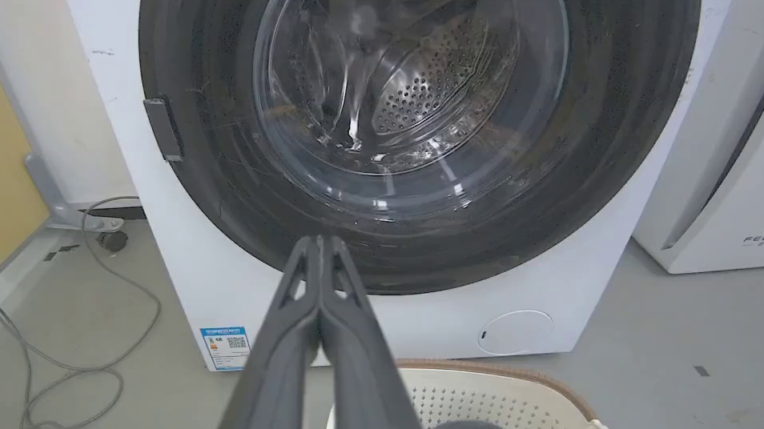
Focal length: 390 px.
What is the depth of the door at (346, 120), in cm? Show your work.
Actual size: about 48.2 cm
Endpoints: (150, 120), (665, 120)
Apparent size = 665 - 150 = 515 px
Depth = focal length * actual size / apparent size = 390 * 48.2 / 515 = 36.5 cm
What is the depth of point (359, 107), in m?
0.44
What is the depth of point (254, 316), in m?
0.57
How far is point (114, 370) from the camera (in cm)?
71.2
